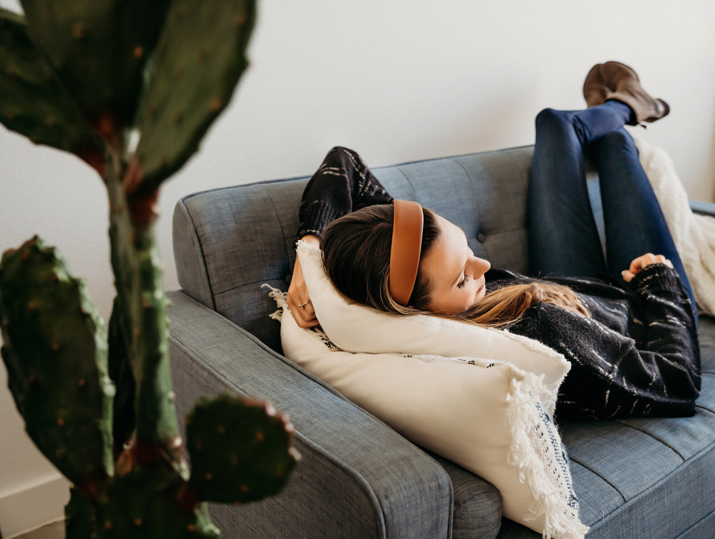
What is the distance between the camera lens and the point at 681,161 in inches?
115

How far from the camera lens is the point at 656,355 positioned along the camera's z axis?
1235mm

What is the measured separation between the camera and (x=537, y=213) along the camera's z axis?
1735 mm

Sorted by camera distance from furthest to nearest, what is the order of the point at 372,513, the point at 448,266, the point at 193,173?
the point at 193,173 → the point at 448,266 → the point at 372,513

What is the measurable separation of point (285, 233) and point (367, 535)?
0.77 meters

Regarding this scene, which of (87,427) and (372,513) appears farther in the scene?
(372,513)

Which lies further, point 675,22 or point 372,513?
point 675,22

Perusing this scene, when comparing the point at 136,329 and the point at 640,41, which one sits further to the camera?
the point at 640,41

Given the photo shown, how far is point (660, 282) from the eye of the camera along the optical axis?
150cm

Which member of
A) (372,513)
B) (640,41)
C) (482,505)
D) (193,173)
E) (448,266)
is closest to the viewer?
(372,513)

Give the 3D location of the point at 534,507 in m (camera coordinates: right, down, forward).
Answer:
(0.26, 0.35, 0.83)

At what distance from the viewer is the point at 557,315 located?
43.6 inches

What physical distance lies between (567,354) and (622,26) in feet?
6.45

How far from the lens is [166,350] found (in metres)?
0.46

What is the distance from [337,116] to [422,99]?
352mm

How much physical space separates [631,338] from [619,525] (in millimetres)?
520

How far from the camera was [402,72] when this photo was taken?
1837 millimetres

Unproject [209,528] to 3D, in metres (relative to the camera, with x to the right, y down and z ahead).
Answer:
(-0.13, 0.22, 0.48)

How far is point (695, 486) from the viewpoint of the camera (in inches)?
42.7

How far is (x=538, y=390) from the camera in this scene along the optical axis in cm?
82

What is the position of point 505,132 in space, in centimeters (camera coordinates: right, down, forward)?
(58, -54, 221)

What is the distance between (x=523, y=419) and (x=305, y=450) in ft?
1.01

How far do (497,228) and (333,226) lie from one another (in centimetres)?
78
